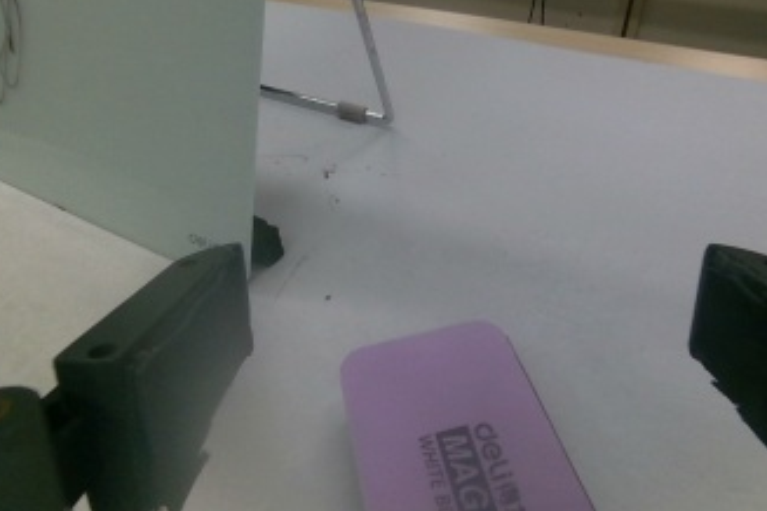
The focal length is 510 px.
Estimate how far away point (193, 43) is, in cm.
18.2
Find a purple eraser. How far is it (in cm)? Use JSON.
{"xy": [460, 453], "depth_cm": 12.6}
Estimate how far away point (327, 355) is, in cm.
18.0
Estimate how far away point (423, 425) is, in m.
0.132
